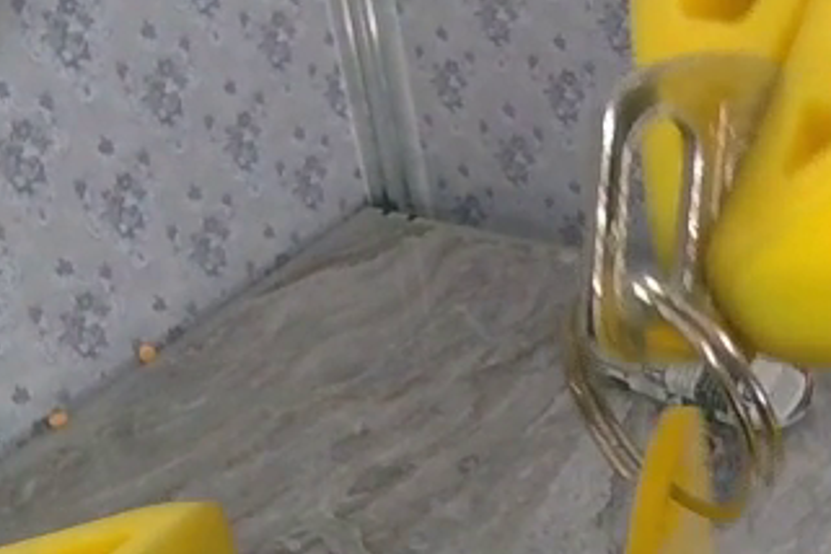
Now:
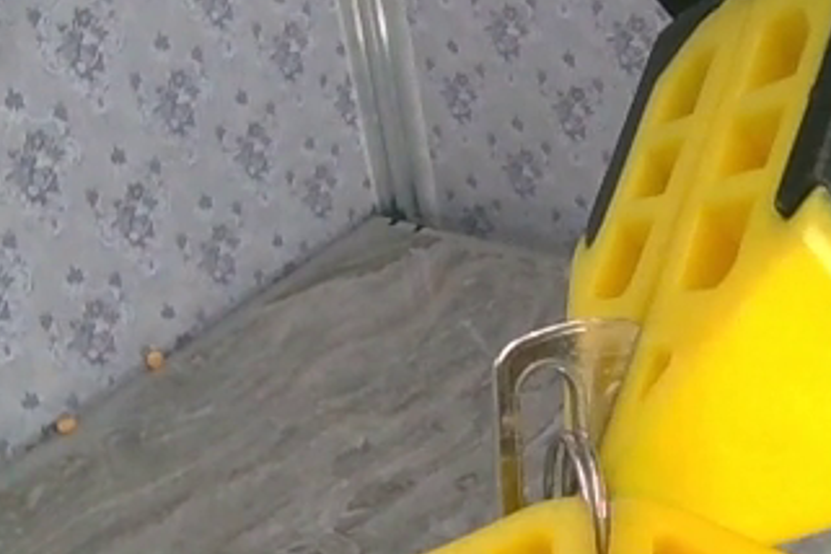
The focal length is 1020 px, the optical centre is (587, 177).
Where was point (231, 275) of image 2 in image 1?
[222, 267]
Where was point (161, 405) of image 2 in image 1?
[155, 396]
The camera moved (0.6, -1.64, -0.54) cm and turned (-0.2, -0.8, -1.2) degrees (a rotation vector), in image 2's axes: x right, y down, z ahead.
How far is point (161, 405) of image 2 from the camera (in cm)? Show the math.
Match in image 1: (155, 396)
Lens distortion: small
With the camera's turn undone = (155, 396) rotated by (0.2, 0.8, 1.2) degrees = (168, 382)
Disparity in y = 382 - 405 = -23 px
Pixels from centre = 382 - 177 = 205 px
Depth = (focal length · move down - pixels from centre · move ahead) / disparity = (1020 · (-1.64) - 205 · (-0.54)) / (-23) = (-1672.8 - (-110.7)) / (-23) = -1562.1 / (-23) = 67.9 cm
